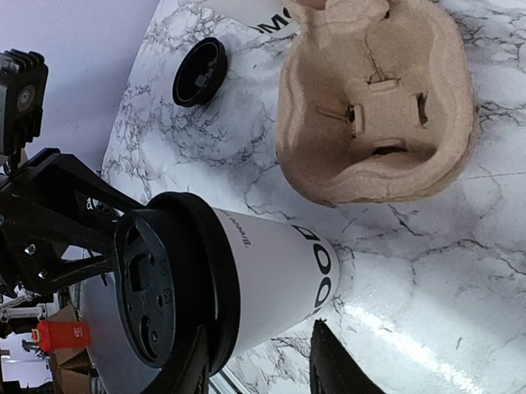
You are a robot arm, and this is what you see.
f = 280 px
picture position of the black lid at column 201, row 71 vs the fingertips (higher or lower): higher
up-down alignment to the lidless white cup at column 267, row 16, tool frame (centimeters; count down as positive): -13
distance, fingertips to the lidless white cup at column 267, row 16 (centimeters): 23
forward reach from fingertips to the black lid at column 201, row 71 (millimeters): 295
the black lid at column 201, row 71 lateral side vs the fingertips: left
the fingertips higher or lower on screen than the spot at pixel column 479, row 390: higher
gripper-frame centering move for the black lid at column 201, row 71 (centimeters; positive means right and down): (-7, -8)
